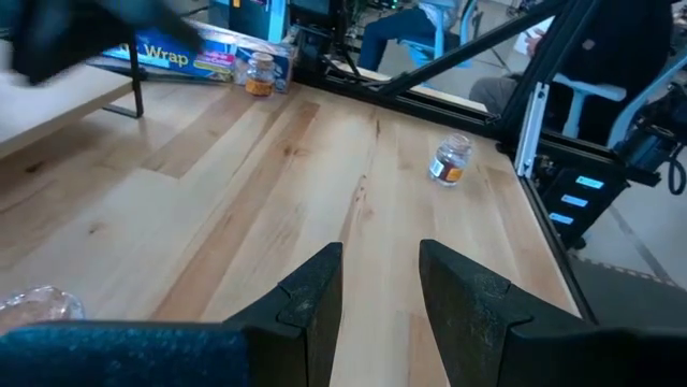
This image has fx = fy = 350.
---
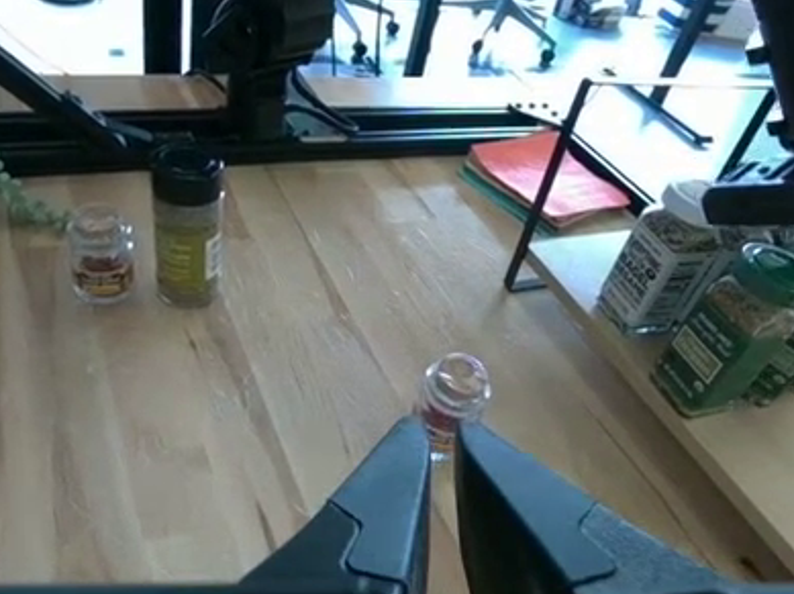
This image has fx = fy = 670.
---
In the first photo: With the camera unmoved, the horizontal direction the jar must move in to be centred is left.
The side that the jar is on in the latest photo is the right.
